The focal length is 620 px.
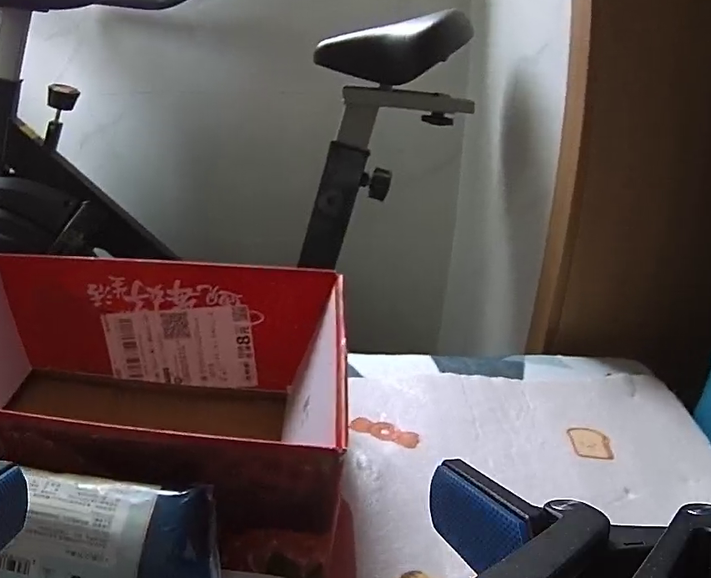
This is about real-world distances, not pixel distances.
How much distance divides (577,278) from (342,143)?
0.429 m

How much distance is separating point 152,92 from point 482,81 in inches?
25.31

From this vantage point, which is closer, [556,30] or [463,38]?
[556,30]

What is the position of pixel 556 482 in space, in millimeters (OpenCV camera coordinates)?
(170, 153, 476)

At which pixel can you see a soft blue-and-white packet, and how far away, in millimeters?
(125, 537), 251 millimeters

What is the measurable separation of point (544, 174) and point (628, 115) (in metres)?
0.170

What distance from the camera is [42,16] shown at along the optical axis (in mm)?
1079

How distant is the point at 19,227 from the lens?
37.14 inches

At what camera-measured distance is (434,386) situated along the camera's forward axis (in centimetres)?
59.7

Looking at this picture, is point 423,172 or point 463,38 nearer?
point 463,38

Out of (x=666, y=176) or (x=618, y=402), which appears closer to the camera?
(x=618, y=402)

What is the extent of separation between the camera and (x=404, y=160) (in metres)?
1.254

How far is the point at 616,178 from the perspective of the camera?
0.649 m

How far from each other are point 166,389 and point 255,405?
8.2 cm

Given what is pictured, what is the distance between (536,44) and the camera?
784 millimetres

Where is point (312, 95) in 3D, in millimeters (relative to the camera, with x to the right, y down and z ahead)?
(-76, -381, 1188)

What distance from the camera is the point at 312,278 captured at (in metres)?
0.499

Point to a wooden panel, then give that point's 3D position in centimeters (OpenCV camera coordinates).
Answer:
(667, 70), at (35.4, -23.8, 59.7)

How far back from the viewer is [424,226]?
131.1 centimetres
